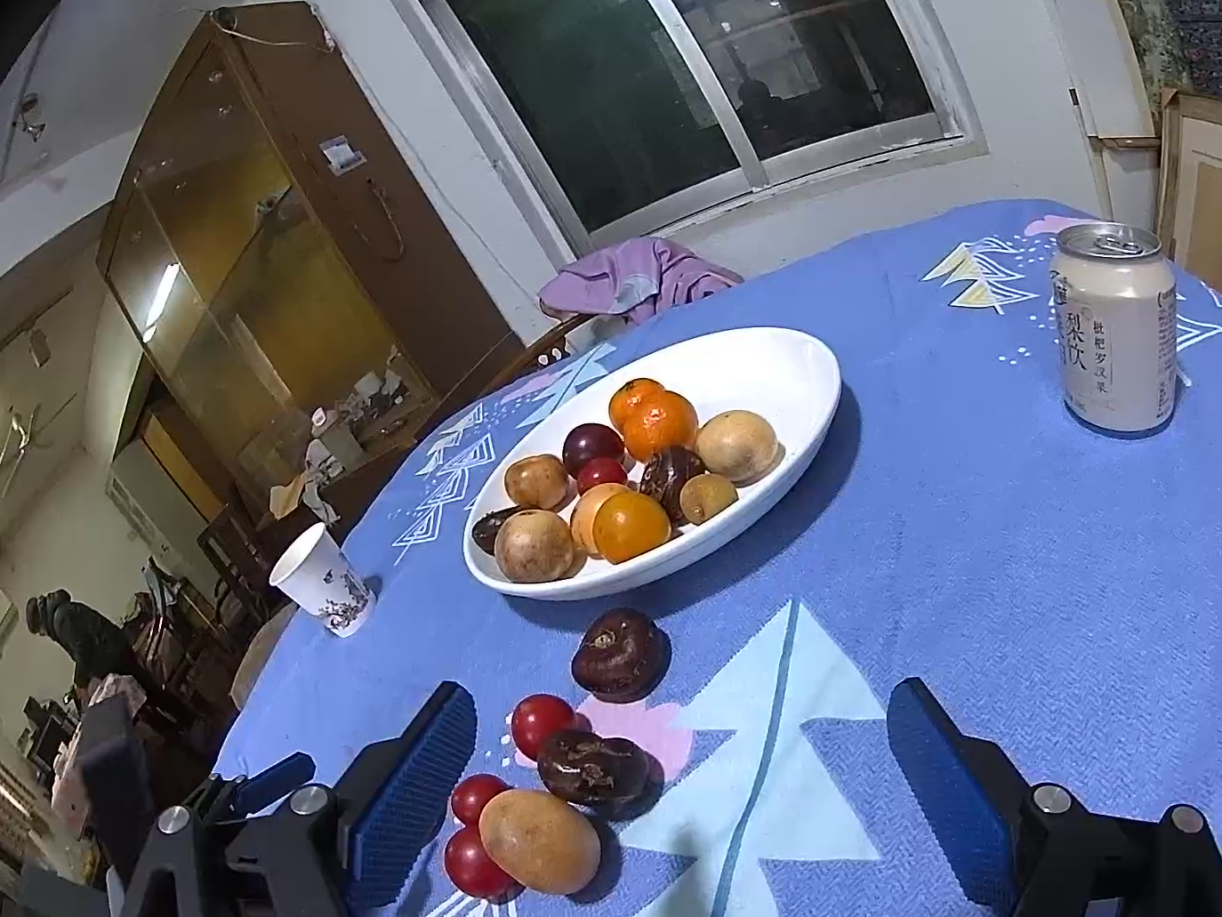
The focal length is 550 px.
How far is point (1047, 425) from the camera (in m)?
0.230
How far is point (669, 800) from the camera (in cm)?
18.7
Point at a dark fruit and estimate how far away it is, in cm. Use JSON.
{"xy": [623, 653], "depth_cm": 22.5}
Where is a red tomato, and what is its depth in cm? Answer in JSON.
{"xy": [475, 790], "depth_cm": 20.0}
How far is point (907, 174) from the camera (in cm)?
101.2
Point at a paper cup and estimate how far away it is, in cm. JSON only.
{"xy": [312, 573], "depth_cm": 37.1}
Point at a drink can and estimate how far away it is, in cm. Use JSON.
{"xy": [1113, 279], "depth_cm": 15.5}
